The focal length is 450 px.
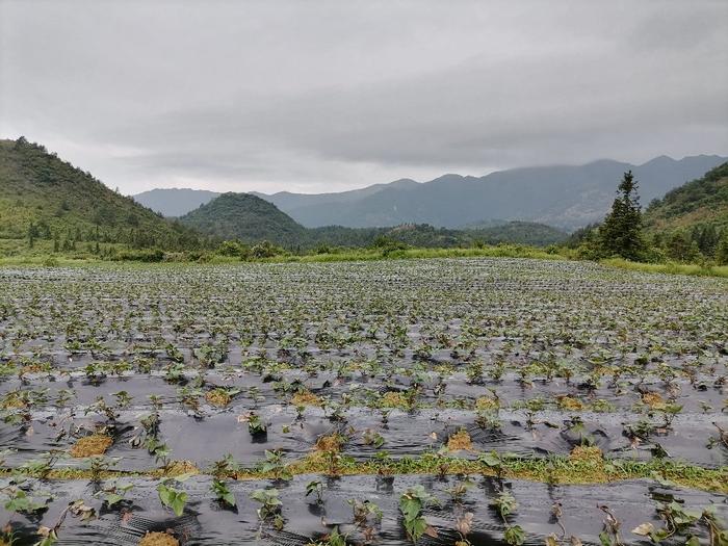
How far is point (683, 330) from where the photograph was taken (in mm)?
11711

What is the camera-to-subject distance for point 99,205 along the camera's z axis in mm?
73688

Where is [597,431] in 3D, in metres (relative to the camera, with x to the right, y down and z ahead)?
(2.98, 2.02, 5.70)

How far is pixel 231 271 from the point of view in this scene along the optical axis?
101ft

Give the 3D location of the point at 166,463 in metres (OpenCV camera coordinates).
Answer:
(-2.20, 2.12, 4.98)

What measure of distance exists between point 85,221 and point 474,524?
247 ft

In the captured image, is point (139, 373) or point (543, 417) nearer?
point (543, 417)

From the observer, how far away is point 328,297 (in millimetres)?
17375

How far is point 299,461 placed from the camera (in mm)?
5102

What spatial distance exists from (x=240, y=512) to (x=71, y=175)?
93.5 m

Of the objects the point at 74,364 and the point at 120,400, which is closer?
the point at 120,400

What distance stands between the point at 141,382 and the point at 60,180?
8602 centimetres

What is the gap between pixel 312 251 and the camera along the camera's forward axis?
48969 millimetres

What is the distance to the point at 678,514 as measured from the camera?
3830 mm

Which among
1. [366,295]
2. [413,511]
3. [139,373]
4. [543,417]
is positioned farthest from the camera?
[366,295]

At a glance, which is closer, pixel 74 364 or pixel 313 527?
pixel 313 527

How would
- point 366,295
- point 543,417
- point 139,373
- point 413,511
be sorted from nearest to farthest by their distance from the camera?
point 413,511
point 543,417
point 139,373
point 366,295

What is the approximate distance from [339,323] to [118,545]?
8744mm

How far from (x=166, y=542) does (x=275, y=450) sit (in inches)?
60.3

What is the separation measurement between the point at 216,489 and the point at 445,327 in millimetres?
8711

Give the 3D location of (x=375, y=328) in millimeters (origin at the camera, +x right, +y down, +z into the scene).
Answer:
(296, 1363, 11047)

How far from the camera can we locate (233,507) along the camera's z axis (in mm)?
4199

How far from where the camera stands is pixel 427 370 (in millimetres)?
8188
